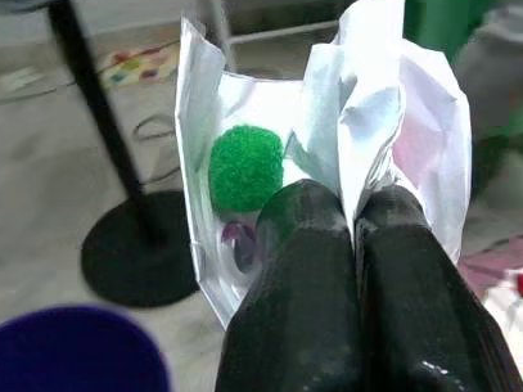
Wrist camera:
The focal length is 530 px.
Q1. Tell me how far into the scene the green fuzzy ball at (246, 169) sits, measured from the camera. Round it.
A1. Somewhere near 4 in.

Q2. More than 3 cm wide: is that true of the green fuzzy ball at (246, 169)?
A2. No.

